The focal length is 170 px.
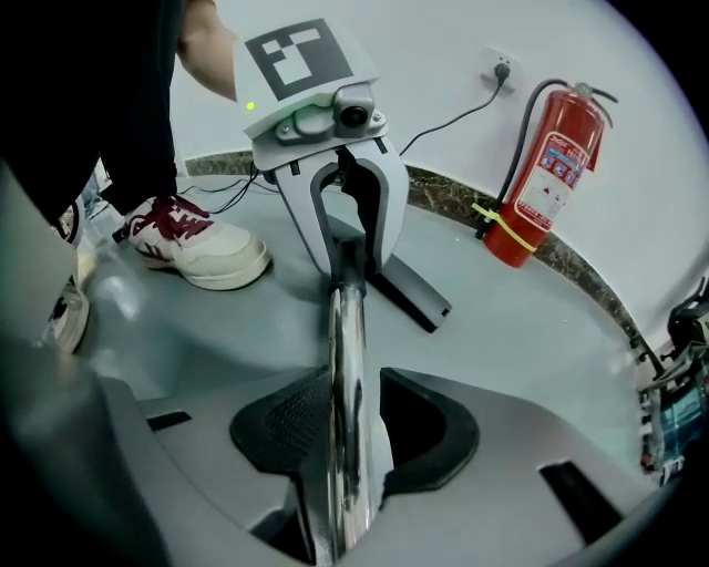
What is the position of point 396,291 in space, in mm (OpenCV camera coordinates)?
(50, 9, 200)

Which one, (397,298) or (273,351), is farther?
(397,298)

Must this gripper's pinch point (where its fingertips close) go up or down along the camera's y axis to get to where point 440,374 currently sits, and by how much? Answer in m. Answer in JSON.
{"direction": "down", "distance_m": 0.048}

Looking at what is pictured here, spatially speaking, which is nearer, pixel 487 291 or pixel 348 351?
pixel 348 351

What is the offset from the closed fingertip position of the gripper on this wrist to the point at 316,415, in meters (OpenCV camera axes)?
(-0.016, 0.026, -0.022)

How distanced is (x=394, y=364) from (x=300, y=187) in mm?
187

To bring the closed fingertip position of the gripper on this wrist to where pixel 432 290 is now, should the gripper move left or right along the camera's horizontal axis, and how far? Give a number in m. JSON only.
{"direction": "right", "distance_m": 0.104}

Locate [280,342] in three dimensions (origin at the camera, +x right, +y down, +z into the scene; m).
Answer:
(-0.080, 0.063, 0.166)

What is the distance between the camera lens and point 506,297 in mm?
253

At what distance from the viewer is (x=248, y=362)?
14.7 cm

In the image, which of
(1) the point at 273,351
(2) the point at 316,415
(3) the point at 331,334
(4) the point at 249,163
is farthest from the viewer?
(4) the point at 249,163

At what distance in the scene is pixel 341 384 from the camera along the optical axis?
0.099 m

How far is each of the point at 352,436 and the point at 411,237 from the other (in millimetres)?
333

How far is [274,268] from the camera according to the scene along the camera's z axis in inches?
9.09

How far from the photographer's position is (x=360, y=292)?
0.412 feet

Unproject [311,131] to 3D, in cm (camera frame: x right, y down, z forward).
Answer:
(-3.1, -10.8, 9.2)

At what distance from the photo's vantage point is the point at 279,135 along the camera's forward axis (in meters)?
0.091

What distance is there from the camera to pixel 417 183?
402 millimetres

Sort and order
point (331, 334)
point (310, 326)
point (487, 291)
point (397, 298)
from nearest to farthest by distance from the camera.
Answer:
1. point (331, 334)
2. point (310, 326)
3. point (397, 298)
4. point (487, 291)

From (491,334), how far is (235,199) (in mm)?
631

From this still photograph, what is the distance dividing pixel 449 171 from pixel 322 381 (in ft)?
1.687

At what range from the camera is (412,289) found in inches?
7.63

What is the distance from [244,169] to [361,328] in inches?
28.95

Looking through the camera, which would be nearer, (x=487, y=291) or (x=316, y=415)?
(x=316, y=415)

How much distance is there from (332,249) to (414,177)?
1.334 ft

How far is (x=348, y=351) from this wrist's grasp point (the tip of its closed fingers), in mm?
9

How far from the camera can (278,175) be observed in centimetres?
10.8
